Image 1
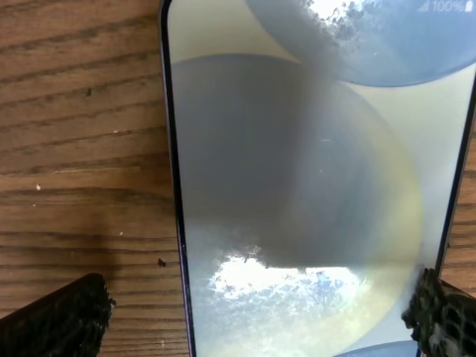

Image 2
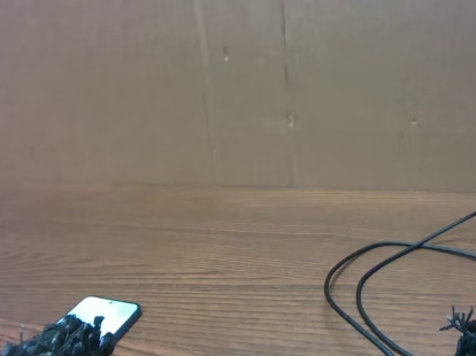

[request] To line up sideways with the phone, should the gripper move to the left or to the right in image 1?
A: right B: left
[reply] A: right
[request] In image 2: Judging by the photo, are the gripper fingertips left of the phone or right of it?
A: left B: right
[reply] B: right
